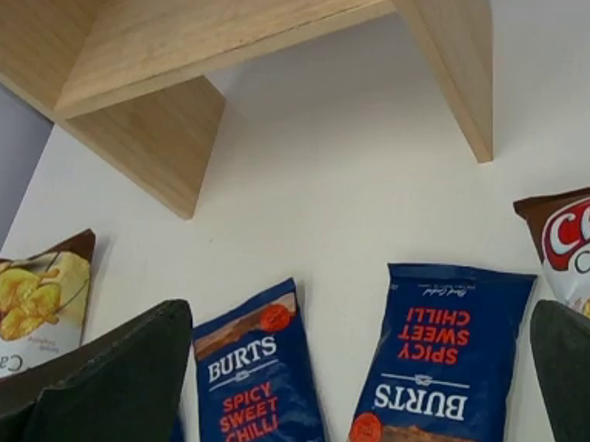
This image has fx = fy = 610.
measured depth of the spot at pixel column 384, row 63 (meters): 0.739
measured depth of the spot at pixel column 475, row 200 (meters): 0.567
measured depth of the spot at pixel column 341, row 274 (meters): 0.609
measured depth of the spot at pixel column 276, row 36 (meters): 0.494
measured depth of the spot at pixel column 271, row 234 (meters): 0.691
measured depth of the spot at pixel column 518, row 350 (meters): 0.468
